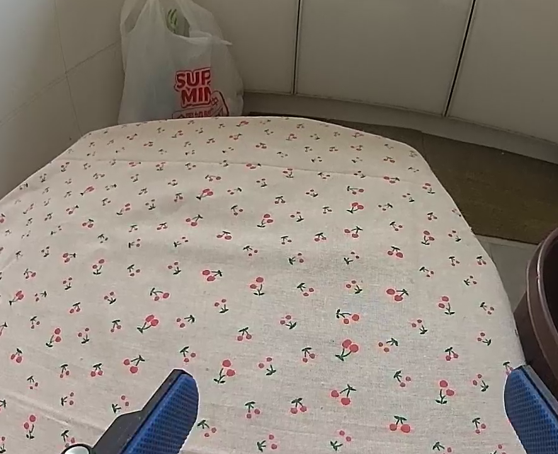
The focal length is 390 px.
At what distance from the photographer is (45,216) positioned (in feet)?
1.261

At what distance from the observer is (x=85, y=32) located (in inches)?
26.54

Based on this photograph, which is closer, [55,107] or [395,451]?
[395,451]

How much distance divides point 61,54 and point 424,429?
0.826m

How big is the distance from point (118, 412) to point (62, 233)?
0.694ft

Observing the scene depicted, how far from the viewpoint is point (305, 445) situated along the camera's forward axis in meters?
0.211

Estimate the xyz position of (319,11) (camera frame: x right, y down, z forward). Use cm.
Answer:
(7.4, -51.3, 82.1)

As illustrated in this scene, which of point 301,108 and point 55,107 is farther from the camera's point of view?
point 301,108

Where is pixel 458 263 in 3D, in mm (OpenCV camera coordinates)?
(159, 31, 319)

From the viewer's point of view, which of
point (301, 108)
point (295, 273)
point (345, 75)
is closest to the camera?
point (295, 273)

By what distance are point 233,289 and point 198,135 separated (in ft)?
0.839

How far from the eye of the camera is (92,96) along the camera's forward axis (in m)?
0.759

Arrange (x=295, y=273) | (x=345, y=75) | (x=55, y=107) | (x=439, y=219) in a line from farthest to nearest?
(x=345, y=75)
(x=55, y=107)
(x=439, y=219)
(x=295, y=273)

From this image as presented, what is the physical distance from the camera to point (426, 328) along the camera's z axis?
10.64 inches

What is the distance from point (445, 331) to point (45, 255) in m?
0.375

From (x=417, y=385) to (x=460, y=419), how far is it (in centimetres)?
3.9

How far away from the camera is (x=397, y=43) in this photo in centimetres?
83.1

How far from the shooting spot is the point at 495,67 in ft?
2.605

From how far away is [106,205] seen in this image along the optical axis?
39.1cm

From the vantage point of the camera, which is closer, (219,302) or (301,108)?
(219,302)

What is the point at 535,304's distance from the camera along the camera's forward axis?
0.252 m

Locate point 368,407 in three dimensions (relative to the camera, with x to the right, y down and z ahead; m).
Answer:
(0.055, 0.117, 0.227)

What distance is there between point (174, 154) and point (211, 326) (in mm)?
250
